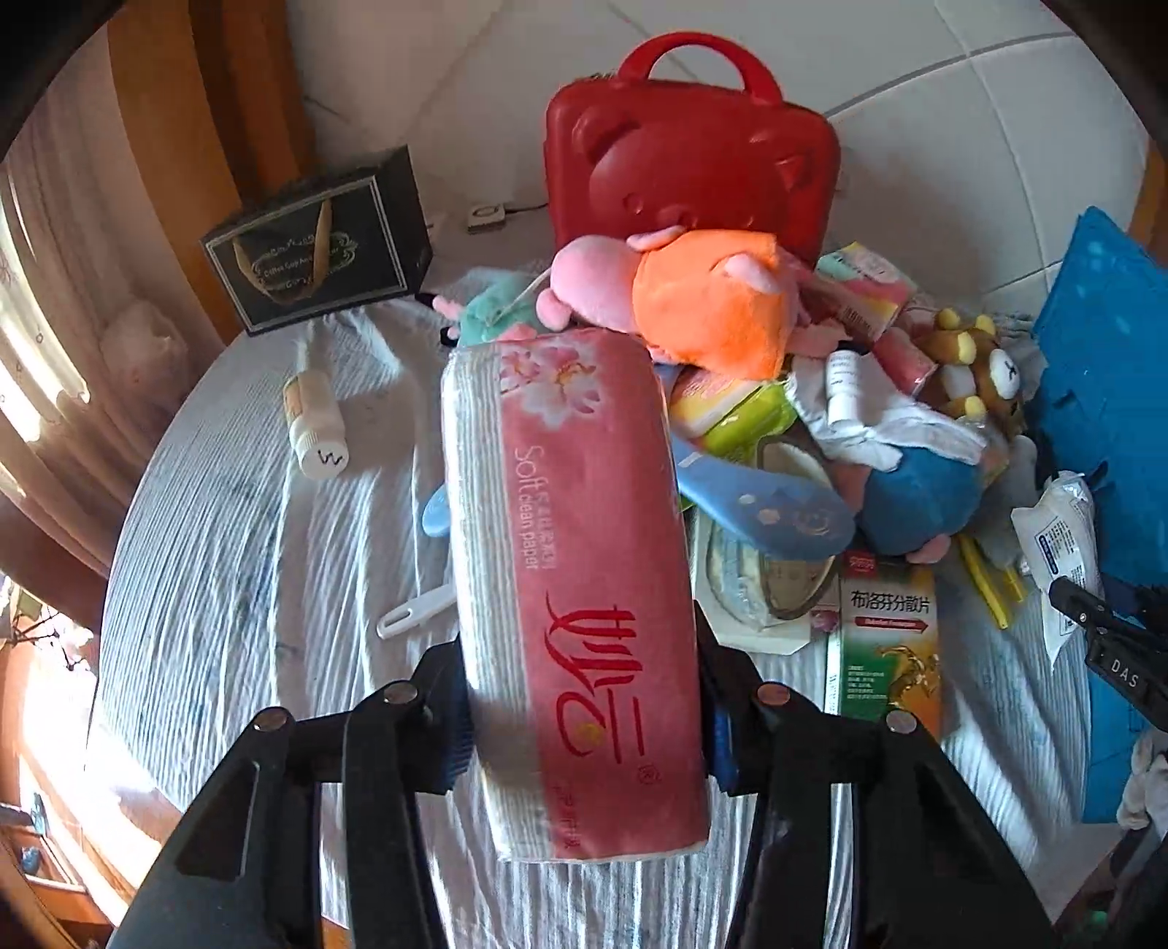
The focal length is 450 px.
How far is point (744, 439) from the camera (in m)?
0.25
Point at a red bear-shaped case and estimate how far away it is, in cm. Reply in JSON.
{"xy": [687, 154], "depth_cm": 30.0}
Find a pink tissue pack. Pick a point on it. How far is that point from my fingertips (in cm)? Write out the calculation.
Where the fingertips would meet: at (581, 610), depth ≈ 13.1 cm
Pink tissue pack: at (570, 555), depth ≈ 8.3 cm
Forward = object depth - fingertip depth = 8.3 - 13.1 = -4.8 cm
Right of the fingertips ≈ -0.2 cm
Down from the fingertips ≈ -2.3 cm
Distance = √(forward² + right² + down²) = √((-4.8)² + (-0.2)² + (-2.3)²) = 5.3 cm
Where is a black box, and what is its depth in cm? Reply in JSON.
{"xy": [322, 241], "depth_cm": 37.9}
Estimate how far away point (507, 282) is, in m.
0.34
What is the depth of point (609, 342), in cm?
9.2
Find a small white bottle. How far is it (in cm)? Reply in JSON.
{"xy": [314, 417], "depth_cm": 31.1}
